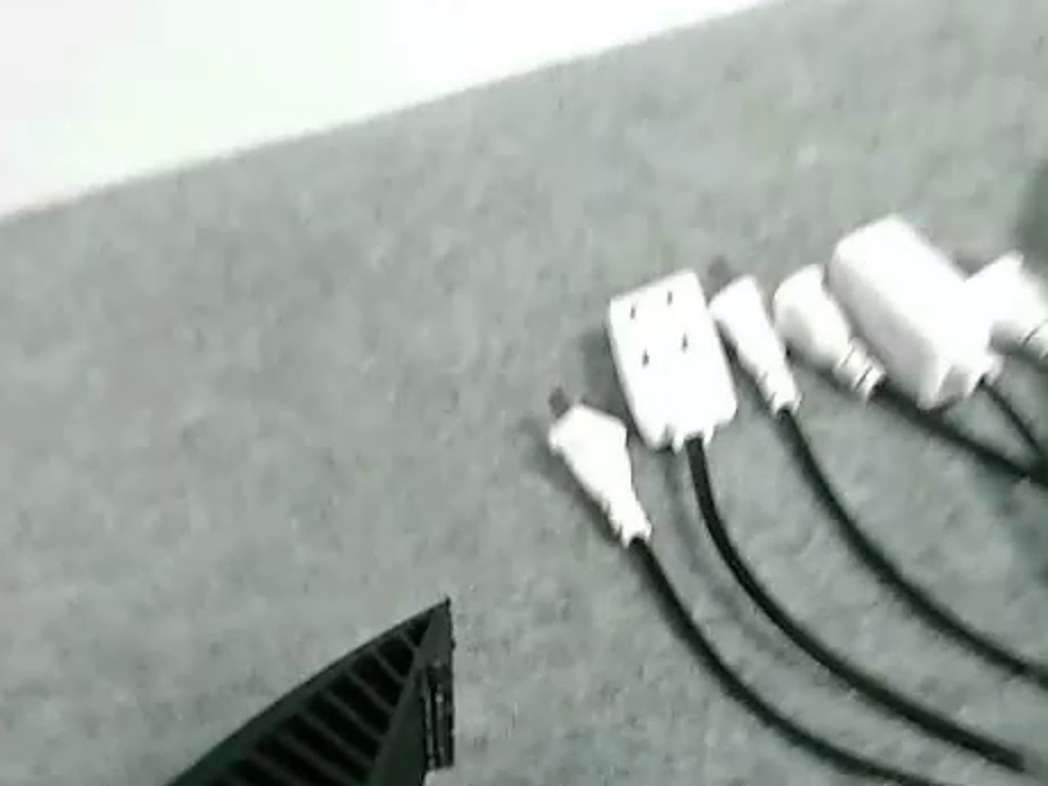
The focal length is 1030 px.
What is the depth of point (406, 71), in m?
0.460
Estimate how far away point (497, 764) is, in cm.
25.3
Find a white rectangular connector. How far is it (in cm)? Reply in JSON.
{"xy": [670, 363], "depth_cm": 29.3}
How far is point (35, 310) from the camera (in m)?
0.443
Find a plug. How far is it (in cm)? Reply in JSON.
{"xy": [812, 324], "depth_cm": 29.3}
